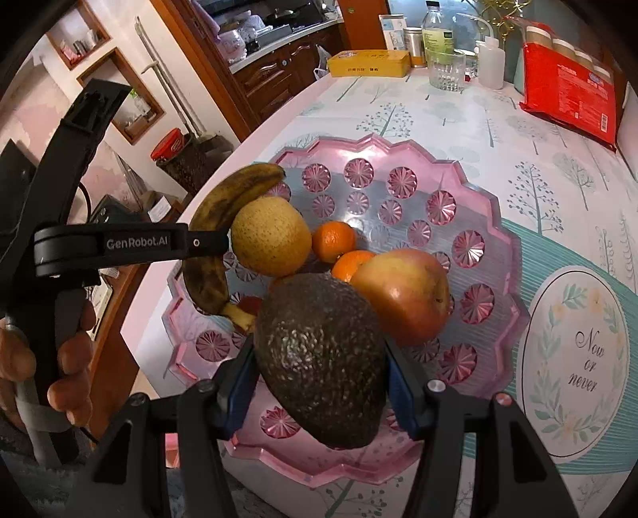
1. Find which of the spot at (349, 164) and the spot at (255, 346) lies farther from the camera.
the spot at (349, 164)
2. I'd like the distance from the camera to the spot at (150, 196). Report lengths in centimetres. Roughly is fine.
113 centimeters
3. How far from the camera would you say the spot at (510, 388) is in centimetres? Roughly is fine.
14 centimeters
